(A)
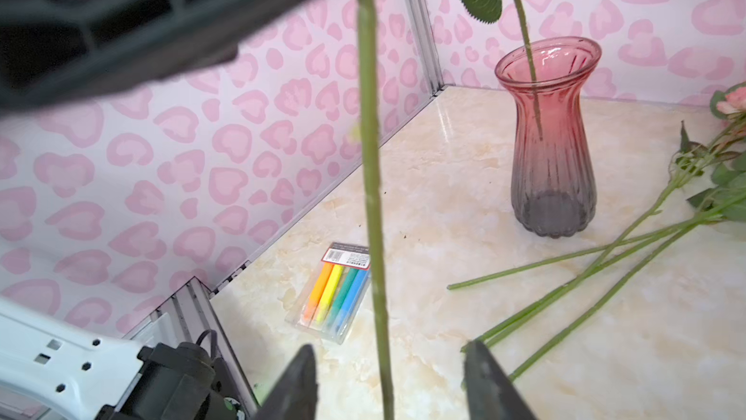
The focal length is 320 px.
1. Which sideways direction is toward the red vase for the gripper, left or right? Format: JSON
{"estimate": "right"}
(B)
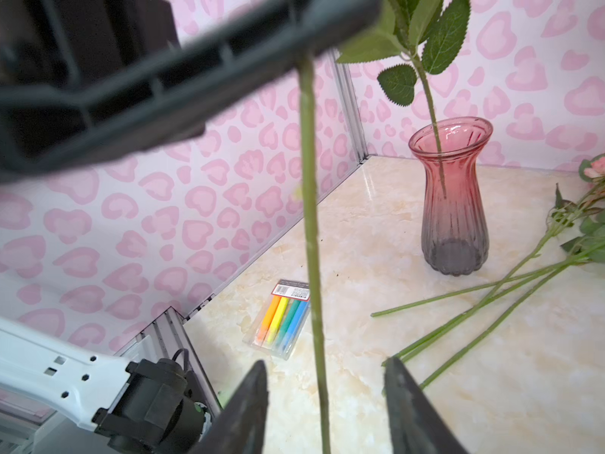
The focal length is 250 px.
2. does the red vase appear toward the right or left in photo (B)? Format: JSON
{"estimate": "right"}
